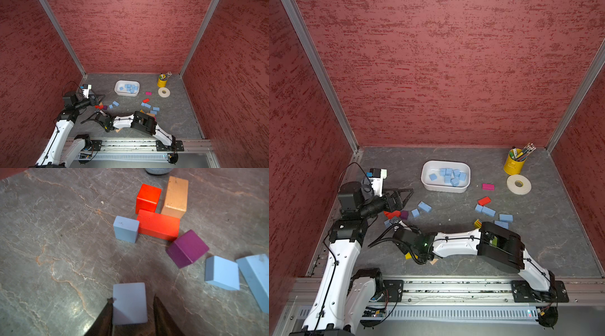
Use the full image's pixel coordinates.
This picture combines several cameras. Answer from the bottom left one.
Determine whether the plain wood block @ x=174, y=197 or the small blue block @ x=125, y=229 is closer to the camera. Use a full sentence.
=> Of the two, the plain wood block @ x=174, y=197 and the small blue block @ x=125, y=229, the one nearest the camera is the small blue block.
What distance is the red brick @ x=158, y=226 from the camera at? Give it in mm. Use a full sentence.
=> From where the picture was taken, the red brick @ x=158, y=226 is about 128 mm away.
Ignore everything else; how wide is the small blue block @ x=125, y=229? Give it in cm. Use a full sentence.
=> Side to side, the width of the small blue block @ x=125, y=229 is about 2.9 cm.
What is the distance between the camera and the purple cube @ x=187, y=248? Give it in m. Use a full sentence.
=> The z-distance from the camera to the purple cube @ x=187, y=248 is 0.102 m.
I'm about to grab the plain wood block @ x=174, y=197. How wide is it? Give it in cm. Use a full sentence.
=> The plain wood block @ x=174, y=197 measures 3.0 cm across.
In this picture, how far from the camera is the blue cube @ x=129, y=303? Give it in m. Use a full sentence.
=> The camera is separated from the blue cube @ x=129, y=303 by 0.081 m.
